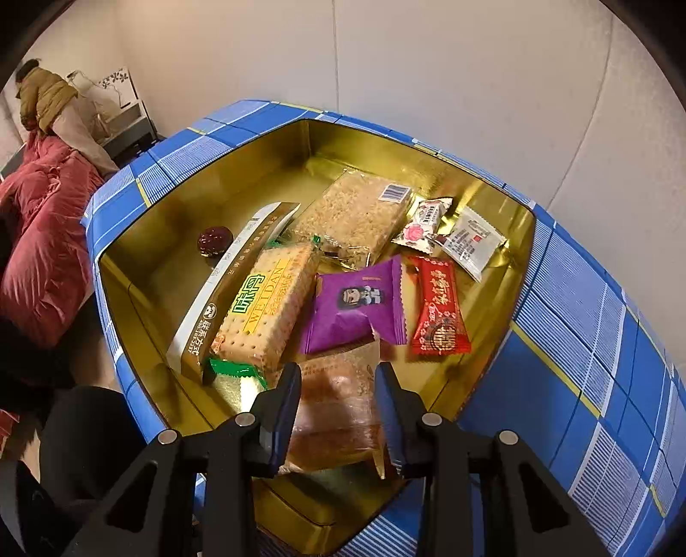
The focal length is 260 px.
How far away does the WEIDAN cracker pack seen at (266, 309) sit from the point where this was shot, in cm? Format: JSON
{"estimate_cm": 14.8}
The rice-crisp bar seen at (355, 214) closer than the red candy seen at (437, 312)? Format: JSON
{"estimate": false}
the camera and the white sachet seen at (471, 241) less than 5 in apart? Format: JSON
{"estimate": false}
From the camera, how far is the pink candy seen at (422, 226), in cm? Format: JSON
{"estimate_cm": 19.4}
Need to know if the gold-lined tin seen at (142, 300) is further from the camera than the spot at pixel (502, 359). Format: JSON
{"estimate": true}
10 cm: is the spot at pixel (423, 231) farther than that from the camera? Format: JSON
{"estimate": true}
